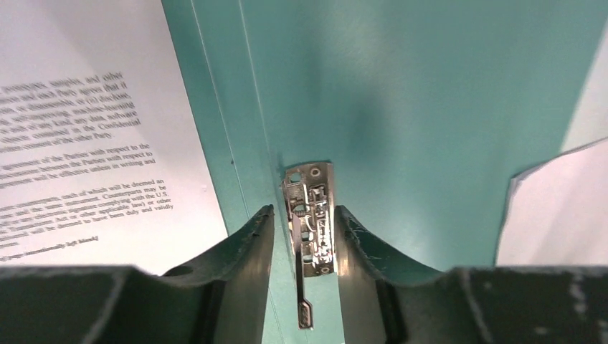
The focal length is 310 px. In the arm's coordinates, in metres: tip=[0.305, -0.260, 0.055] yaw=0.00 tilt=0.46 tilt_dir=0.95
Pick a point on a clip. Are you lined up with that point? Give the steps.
Clip: pixel (316, 194)
Going straight down, the gripper lands at: (283, 171)
Offset right in the image ≈ 0.019 m
Offset up in the image ≈ -0.018 m
Image right, in the arm's axes = (cos(yaw), sin(yaw)) = (cos(0.00), sin(0.00)) = (1.000, 0.000)
Image up, in the arm's axes = (-sin(yaw), cos(yaw)) = (0.000, 1.000)
Move = offset right × image right + offset up × image up = 0.019 × (1.000, 0.000) + (-0.018) × (0.000, 1.000) = (0.019, -0.018) m
New position = tip + move = (0.305, -0.260) + (0.019, -0.018) = (0.324, -0.278) m
Length of the move = √(0.019² + (-0.018)²) = 0.026 m
Lined up (within 0.02 m)? 0.026 ≥ 0.02, so no
